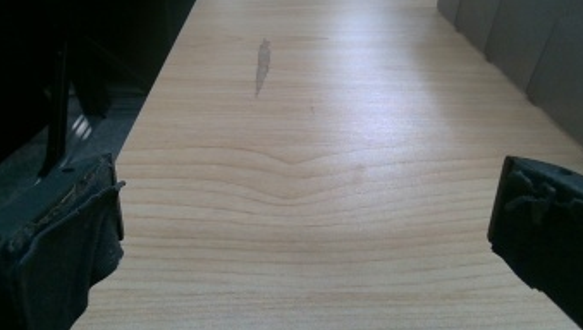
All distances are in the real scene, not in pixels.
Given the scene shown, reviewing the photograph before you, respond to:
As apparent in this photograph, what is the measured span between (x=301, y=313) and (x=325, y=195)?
58mm

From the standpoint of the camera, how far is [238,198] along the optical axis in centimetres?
16.7

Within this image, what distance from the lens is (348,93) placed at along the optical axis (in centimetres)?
24.1

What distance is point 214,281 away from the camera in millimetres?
135

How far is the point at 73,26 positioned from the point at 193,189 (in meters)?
1.076

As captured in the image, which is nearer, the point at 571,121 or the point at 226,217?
the point at 226,217

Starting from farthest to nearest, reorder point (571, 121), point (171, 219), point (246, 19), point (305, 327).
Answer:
point (246, 19)
point (571, 121)
point (171, 219)
point (305, 327)

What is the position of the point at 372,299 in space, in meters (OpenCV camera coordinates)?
(0.028, 0.047, 0.134)

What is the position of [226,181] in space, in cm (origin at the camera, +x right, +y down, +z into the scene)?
(-3.1, 0.8, 17.5)

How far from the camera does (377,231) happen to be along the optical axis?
0.157m

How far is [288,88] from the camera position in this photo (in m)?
0.243

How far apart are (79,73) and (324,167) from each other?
3.868 ft

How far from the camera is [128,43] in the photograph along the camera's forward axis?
1.132 meters

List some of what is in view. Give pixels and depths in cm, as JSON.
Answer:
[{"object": "faint scuff", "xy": [262, 67], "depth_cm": 26.2}]

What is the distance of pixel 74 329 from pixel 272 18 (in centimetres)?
29.5

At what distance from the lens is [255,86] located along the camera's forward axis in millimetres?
243

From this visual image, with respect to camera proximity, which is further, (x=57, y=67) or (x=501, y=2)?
(x=57, y=67)

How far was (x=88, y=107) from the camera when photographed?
120.6 centimetres
